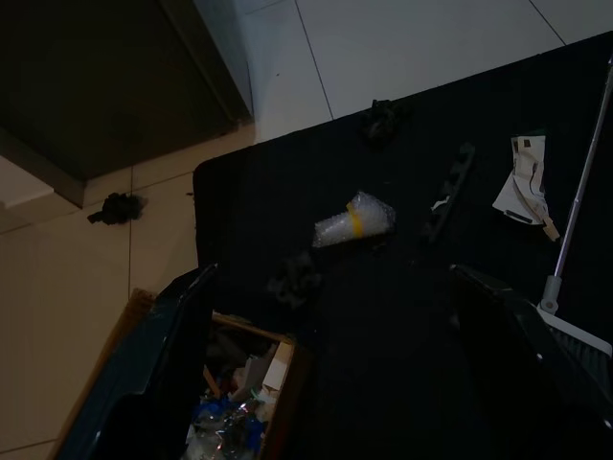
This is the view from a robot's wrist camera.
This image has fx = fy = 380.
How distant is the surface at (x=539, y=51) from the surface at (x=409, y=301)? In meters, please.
0.550 meters

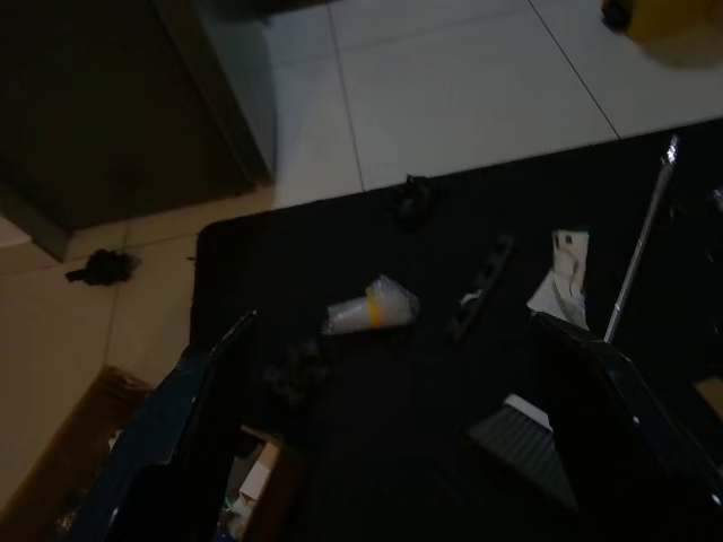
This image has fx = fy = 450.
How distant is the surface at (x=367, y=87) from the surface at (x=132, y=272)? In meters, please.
0.591 meters

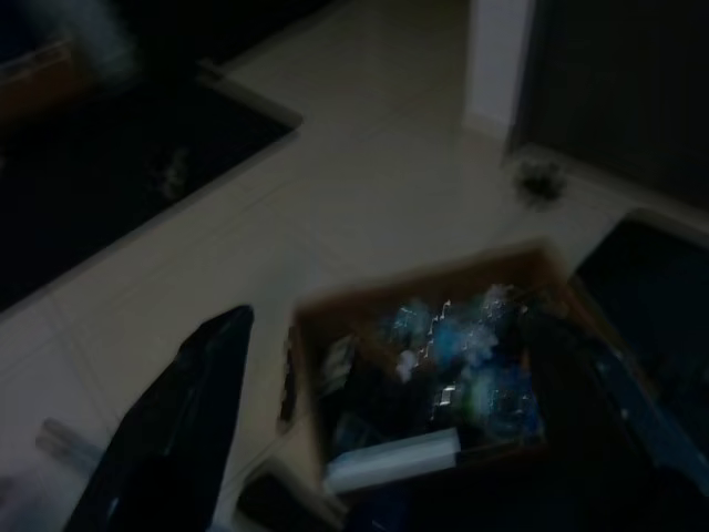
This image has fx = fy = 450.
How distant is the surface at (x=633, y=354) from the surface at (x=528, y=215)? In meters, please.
0.343 meters

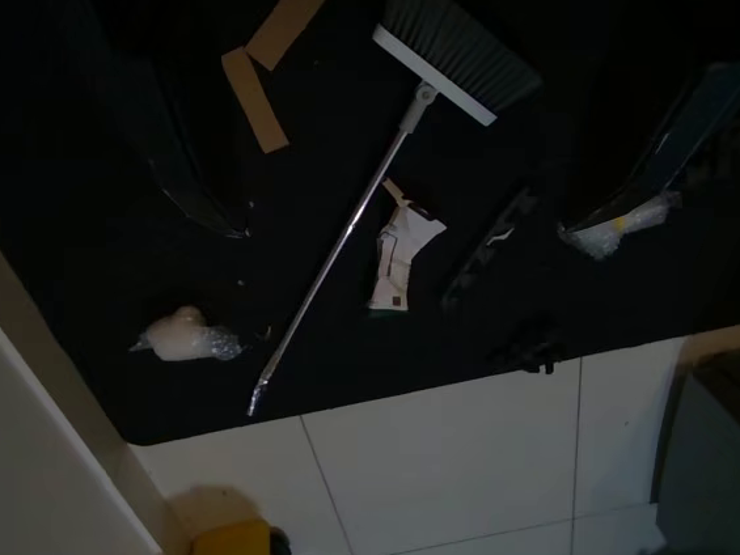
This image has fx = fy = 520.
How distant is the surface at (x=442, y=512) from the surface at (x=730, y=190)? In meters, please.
0.719 meters

